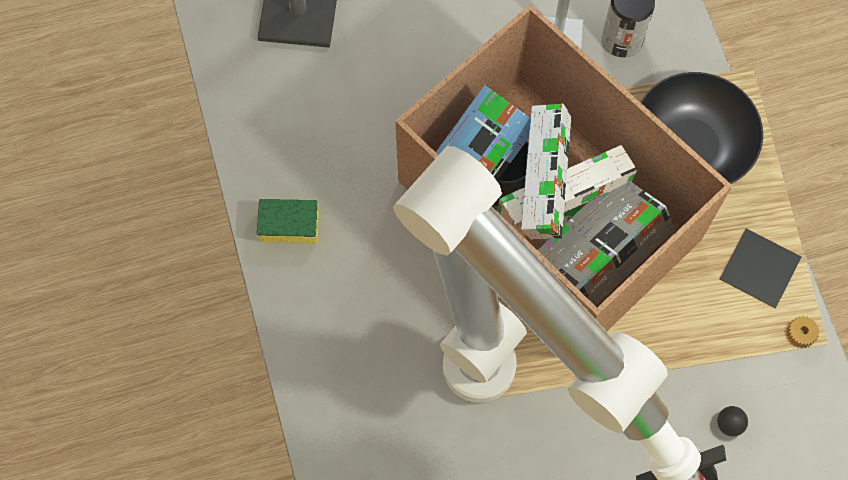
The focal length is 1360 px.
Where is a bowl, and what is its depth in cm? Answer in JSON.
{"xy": [710, 120], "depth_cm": 208.2}
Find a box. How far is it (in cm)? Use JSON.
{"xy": [490, 132], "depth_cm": 187.7}
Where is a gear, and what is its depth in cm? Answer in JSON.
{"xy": [804, 326], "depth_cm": 195.9}
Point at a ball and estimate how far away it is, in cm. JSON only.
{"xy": [732, 421], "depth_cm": 189.2}
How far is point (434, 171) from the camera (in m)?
1.43
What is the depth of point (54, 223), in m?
2.76
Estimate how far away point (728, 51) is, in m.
2.89
